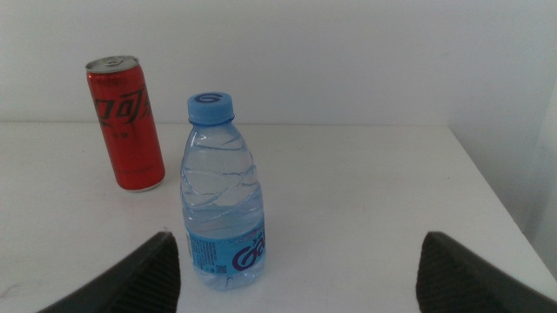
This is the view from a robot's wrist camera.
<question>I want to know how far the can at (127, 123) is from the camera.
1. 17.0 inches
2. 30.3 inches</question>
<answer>1</answer>
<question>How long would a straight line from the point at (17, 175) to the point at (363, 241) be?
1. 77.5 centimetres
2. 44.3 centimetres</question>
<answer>2</answer>
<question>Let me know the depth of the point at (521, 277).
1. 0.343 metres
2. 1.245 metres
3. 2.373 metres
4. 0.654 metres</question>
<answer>1</answer>
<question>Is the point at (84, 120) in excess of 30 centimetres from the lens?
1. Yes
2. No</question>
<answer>1</answer>
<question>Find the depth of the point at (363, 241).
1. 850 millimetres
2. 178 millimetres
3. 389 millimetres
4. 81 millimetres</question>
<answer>3</answer>
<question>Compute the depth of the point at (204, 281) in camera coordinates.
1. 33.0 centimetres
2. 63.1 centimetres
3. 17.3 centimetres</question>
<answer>1</answer>
